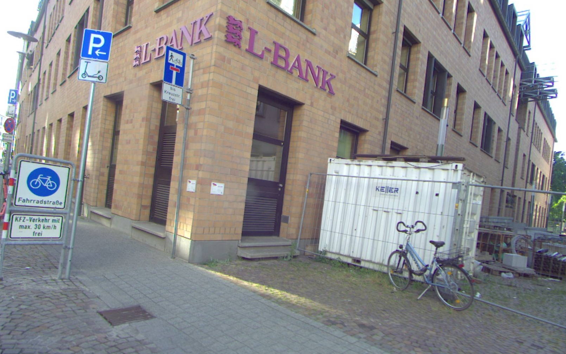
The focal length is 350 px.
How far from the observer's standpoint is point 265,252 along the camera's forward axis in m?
7.44

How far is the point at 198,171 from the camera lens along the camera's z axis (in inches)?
258

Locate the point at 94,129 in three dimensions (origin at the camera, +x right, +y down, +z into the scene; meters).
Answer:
(-5.85, -1.41, 11.03)

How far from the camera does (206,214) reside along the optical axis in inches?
258

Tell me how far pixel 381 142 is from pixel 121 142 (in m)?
7.62

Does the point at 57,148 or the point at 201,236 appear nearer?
the point at 201,236

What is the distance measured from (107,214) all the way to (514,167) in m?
30.9

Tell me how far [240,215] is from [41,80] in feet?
82.8

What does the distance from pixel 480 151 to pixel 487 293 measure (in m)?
15.5

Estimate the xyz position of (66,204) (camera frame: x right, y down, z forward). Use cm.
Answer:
(-304, 38, 493)

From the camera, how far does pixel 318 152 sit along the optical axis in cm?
888

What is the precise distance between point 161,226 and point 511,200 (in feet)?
94.4

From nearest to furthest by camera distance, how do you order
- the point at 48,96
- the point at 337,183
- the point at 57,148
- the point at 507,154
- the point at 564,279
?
the point at 337,183, the point at 564,279, the point at 57,148, the point at 48,96, the point at 507,154

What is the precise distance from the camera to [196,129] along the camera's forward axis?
22.0 ft

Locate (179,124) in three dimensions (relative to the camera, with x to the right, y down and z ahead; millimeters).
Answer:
(-2093, -1021, 7181)

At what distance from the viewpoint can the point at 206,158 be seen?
21.4 ft

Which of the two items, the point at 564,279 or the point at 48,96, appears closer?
the point at 564,279

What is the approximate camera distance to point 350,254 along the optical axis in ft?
25.5

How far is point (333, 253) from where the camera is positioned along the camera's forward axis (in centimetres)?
806

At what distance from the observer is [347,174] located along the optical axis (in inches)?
319

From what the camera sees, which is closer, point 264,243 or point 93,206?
point 264,243

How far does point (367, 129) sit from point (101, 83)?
7.35 metres

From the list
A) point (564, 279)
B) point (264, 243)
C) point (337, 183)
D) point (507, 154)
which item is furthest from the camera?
point (507, 154)
